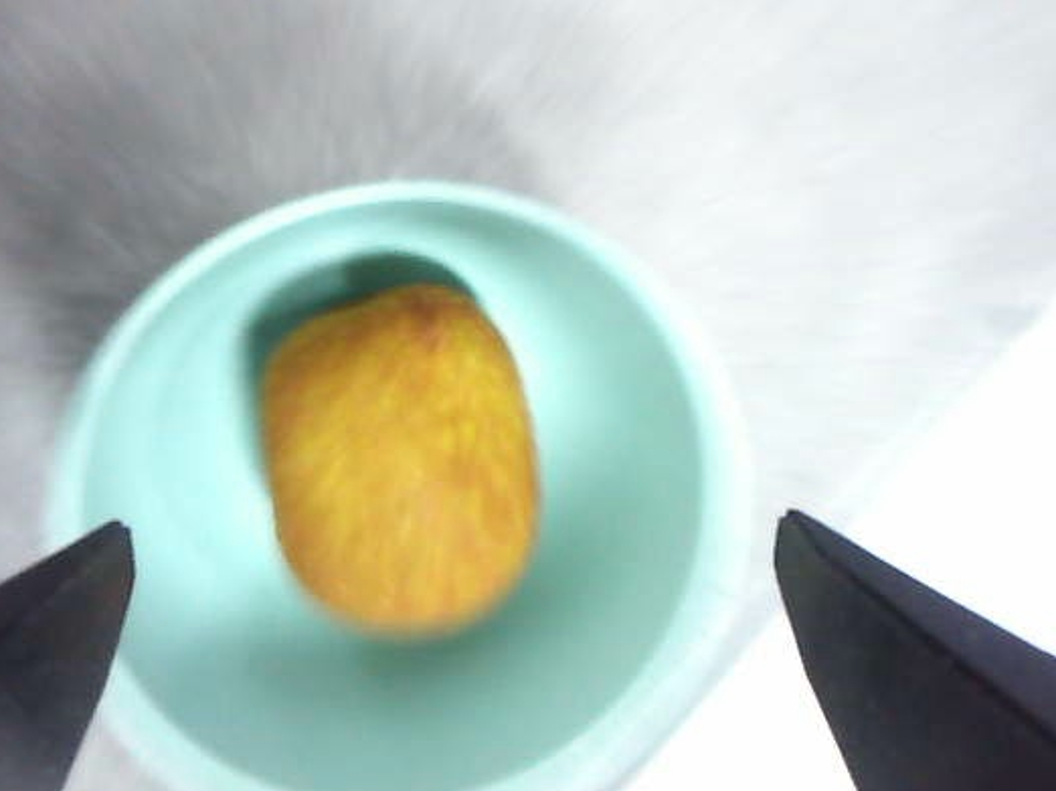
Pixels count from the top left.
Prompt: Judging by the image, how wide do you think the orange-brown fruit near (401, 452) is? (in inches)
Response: 2 in

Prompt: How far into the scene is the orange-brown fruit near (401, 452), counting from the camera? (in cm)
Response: 17 cm

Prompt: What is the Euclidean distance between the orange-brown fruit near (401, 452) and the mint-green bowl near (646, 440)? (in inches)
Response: 2 in

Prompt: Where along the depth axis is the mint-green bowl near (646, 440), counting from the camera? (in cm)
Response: 18 cm

